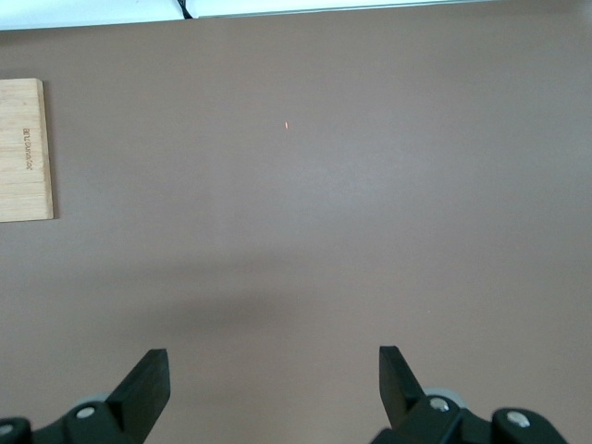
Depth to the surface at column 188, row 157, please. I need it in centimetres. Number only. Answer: 63
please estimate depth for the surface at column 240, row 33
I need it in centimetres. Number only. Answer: 62
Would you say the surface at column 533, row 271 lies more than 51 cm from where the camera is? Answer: Yep
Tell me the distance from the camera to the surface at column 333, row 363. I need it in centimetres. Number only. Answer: 64
